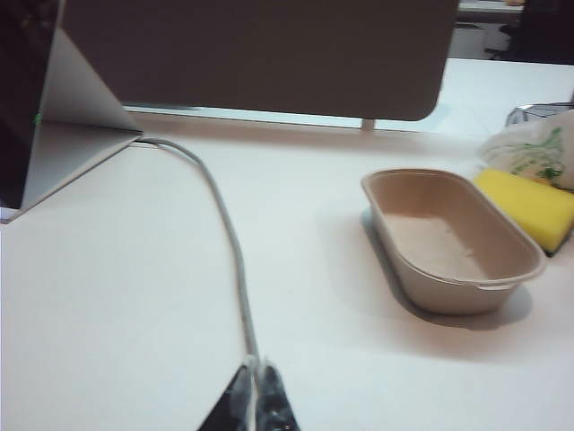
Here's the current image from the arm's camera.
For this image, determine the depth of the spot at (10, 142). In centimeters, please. Around 45.3 centimeters
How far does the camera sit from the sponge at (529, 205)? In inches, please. Around 16.8 inches
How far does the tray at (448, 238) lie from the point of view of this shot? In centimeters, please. Around 41.8 centimeters
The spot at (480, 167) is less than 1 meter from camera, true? Yep
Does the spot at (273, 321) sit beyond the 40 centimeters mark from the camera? Nope
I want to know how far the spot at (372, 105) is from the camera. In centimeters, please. Around 65.1 centimeters
